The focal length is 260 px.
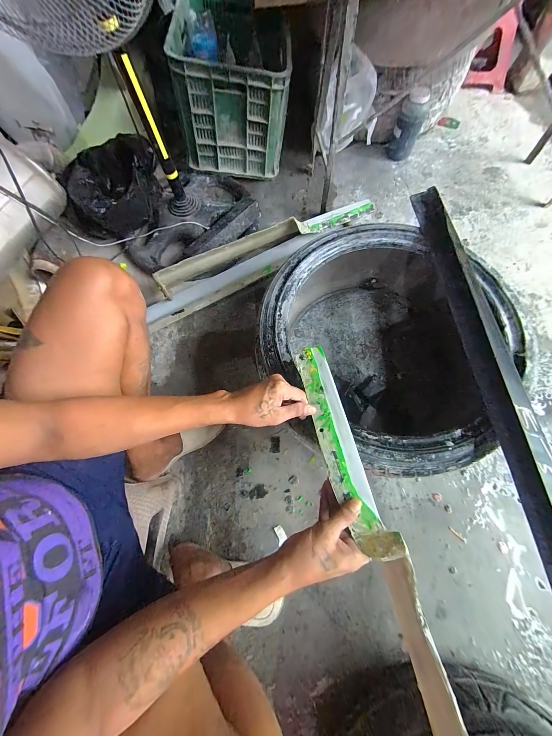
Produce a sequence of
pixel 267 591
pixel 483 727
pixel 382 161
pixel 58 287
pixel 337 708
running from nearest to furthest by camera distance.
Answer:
pixel 267 591
pixel 58 287
pixel 483 727
pixel 337 708
pixel 382 161

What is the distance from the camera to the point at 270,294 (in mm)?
588

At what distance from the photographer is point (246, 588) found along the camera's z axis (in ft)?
1.014

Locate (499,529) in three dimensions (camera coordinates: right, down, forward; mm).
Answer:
(548, 396, 630)

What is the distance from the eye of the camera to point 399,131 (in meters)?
0.925

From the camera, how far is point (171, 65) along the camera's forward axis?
29.51 inches

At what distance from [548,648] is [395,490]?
1.409 feet

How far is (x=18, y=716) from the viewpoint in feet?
0.790

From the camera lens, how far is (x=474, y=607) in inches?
22.92

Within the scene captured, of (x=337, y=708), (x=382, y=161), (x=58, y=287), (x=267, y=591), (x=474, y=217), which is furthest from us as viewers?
(x=382, y=161)

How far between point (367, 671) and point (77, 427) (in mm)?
761

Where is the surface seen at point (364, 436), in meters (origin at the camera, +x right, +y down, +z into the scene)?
(0.167, 0.129, 0.486)

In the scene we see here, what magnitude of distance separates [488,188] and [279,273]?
96.9 centimetres

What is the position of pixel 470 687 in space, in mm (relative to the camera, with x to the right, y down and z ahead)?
(355, 584, 469)

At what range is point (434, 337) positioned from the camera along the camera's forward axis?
0.722 meters

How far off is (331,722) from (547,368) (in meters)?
0.999

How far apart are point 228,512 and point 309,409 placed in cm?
42.4

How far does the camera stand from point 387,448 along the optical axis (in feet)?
1.551

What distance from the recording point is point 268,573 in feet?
1.030

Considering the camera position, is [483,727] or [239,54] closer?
[483,727]

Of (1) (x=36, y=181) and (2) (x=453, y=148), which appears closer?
(1) (x=36, y=181)

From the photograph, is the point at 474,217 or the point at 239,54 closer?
the point at 239,54

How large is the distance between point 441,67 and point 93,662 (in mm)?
1604
